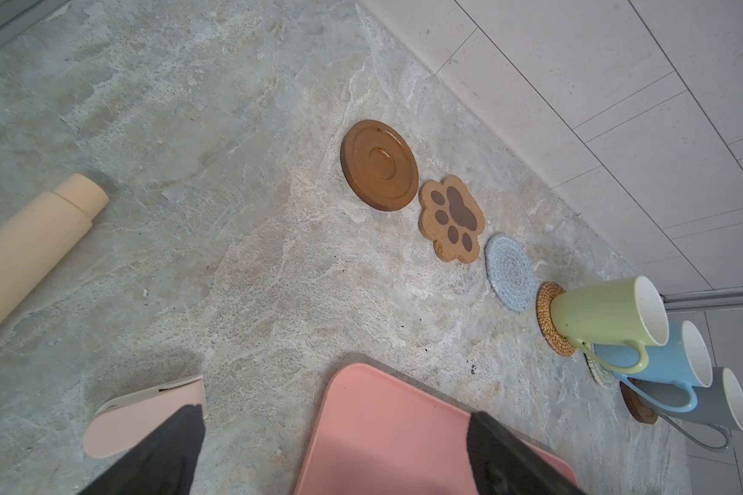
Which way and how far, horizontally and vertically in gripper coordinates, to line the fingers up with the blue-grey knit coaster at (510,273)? It's 253 millimeters right and 132 millimeters down in the gripper's frame.
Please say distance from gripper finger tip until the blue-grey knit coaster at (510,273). Distance is 414 millimeters.
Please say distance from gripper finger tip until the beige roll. Distance is 208 millimeters.
